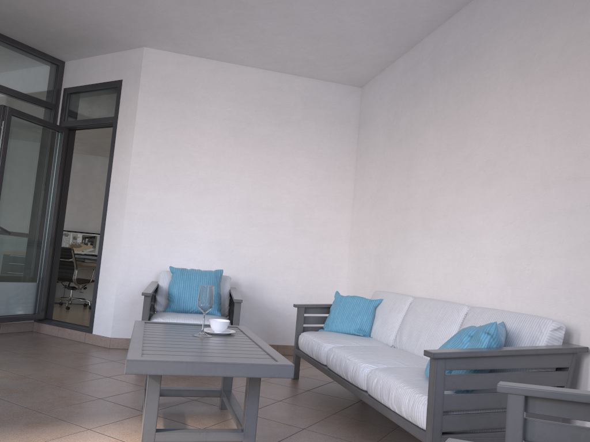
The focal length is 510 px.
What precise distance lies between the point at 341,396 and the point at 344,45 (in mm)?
2971

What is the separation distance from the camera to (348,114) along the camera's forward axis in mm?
5519

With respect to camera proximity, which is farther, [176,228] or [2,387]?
[176,228]

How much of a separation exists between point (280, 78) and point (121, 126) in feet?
5.49

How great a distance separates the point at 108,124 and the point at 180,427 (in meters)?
3.41

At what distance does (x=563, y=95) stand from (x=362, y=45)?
2.19m

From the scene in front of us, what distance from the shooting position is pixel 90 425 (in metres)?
2.63

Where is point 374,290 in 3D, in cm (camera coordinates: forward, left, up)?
(472, -73, -65)

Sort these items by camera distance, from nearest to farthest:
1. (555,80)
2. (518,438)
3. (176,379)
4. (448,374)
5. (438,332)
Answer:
(518,438) < (448,374) < (555,80) < (438,332) < (176,379)

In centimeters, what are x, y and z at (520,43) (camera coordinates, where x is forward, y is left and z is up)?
(310, -137, 108)

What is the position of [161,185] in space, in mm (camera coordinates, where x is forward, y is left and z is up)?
(4944, 1291, 343)

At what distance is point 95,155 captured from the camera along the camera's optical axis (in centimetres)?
935

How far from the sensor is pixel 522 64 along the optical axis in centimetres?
306

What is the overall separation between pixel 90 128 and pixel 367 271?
10.5ft

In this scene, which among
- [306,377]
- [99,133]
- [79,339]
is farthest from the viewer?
[99,133]

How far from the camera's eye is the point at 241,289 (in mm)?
5091

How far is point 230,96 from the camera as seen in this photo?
518 centimetres

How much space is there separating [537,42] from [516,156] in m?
0.66

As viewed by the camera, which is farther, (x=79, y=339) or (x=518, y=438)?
(x=79, y=339)

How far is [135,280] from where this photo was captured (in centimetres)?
483

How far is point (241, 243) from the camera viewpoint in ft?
16.8

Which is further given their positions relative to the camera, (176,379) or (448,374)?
(176,379)

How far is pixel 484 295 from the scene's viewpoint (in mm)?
3171
